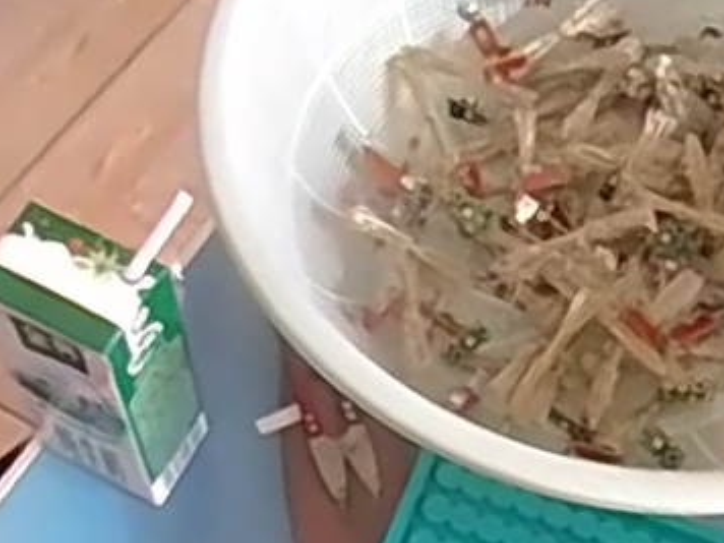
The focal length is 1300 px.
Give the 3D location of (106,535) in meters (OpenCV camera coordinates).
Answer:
(-0.099, 0.103, 0.509)

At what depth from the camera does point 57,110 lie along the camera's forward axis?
4.182 ft

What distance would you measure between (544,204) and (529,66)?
7.7 cm

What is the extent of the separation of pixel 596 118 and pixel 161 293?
24.9 centimetres

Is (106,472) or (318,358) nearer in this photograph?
(318,358)

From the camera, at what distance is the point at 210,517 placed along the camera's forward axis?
1.703 feet

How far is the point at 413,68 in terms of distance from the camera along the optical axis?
0.61 metres

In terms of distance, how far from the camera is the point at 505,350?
541 mm

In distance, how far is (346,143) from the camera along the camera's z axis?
59.2 cm

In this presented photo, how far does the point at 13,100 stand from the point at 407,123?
0.76m

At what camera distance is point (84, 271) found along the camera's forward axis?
1.385 ft

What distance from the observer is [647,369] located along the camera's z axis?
534 millimetres

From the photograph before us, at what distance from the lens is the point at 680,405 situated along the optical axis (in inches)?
21.30

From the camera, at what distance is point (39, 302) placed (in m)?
0.42

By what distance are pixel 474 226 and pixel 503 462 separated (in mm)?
151

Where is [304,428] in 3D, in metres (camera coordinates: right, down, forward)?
(-0.024, 0.065, 0.538)

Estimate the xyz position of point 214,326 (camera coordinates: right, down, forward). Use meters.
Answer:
(-0.064, 0.024, 0.568)

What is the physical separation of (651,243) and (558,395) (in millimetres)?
77

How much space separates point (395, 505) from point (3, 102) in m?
0.88
